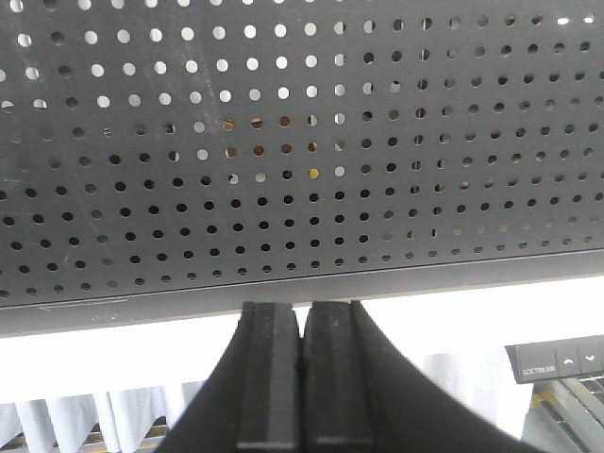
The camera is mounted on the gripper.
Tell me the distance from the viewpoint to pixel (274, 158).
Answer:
about 29.6 centimeters
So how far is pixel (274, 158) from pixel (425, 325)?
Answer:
about 15.8 centimeters
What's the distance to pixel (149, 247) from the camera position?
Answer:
about 31.1 centimeters
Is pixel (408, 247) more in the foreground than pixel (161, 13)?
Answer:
no
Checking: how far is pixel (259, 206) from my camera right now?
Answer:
about 30.8 centimeters
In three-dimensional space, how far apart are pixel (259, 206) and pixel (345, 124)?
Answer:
about 7.8 centimeters
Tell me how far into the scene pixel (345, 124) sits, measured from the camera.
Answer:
about 29.0 centimeters
